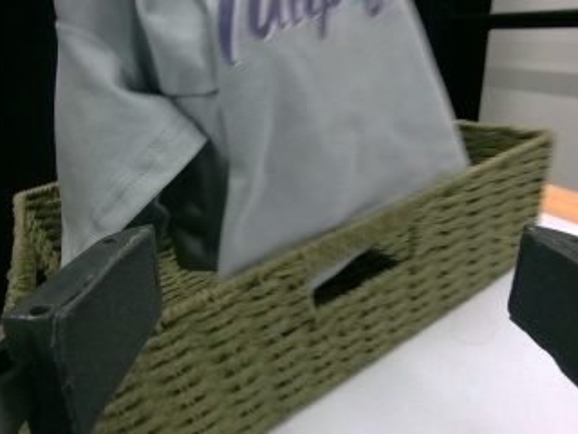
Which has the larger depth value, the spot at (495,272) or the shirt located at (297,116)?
The spot at (495,272).
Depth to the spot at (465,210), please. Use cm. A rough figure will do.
Approximately 26 centimeters.
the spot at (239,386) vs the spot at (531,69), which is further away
The spot at (531,69).
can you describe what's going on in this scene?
a light grayish-blue shirt with purple lettering is hanging partly inside a green woven basket. the basket sits on a white surface, with a dark background behind it. dark gripper fingers show at the left and right edges.
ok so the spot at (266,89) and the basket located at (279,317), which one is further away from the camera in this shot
The basket located at (279,317).
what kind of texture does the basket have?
a woven, wicker-like texture
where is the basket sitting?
on a white surface
